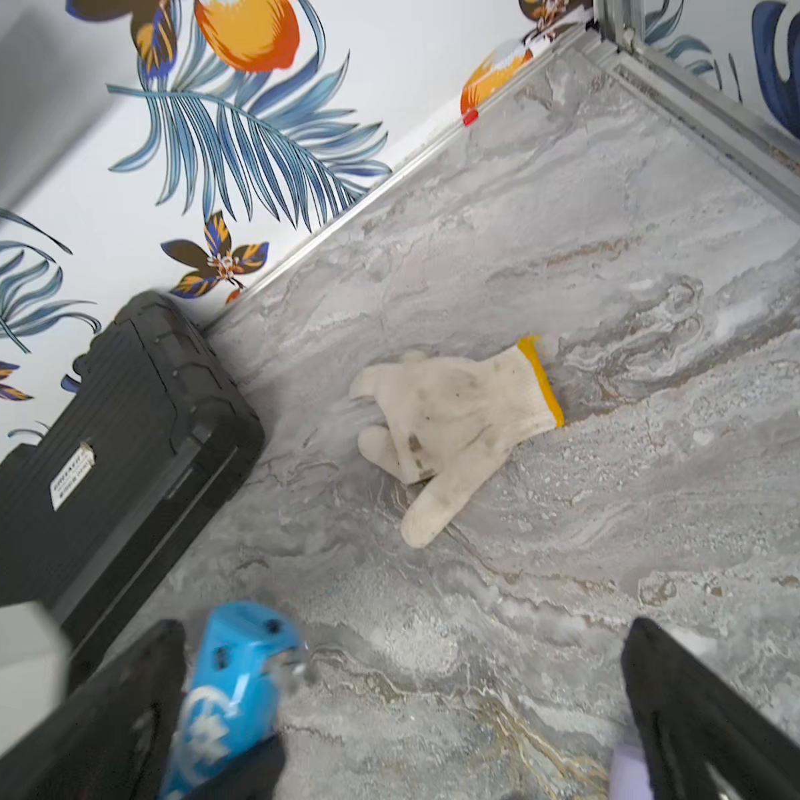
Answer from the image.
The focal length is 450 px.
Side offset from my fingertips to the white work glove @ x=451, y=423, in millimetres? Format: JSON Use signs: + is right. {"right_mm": 32}
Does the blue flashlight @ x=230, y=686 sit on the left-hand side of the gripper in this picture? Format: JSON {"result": true}
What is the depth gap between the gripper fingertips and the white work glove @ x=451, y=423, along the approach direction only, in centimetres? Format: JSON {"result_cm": 24.4}
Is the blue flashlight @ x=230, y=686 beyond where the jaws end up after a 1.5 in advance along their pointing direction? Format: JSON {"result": true}
